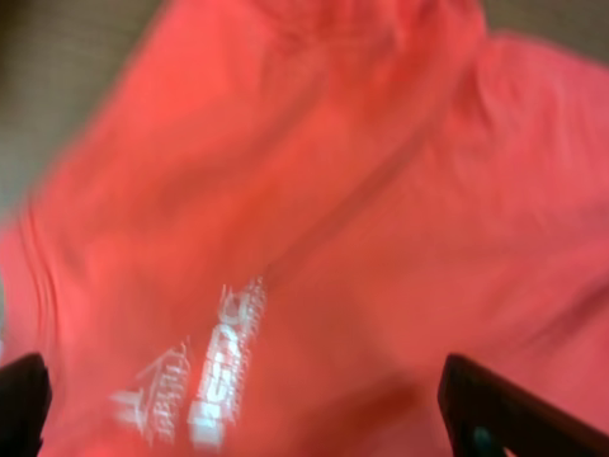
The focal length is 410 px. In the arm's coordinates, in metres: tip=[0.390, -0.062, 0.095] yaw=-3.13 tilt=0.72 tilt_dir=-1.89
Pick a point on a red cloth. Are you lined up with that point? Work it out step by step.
Red cloth: at (341, 202)
Spot straight below the gripper: (182, 347)
Gap right in the image ≈ 0.086 m
Gap up in the image ≈ 0.079 m
Image right, in the arm's axes = (cos(yaw), sin(yaw)) = (cos(-3.13), sin(-3.13)) = (-1.000, -0.012)
Image up, in the arm's axes = (-sin(yaw), cos(yaw)) = (0.012, -1.000)
Move = gap right · image right + gap up · image up = 0.086 · (-1.000, -0.012) + 0.079 · (0.012, -1.000) = (-0.085, -0.080) m
Target = tip + move = (0.390, -0.062) + (-0.085, -0.080) = (0.305, -0.142) m
Length of the move = √((-0.085)² + (-0.080)²) = 0.117 m
Lined up (within 0.02 m)? 0.117 ≥ 0.02, so no
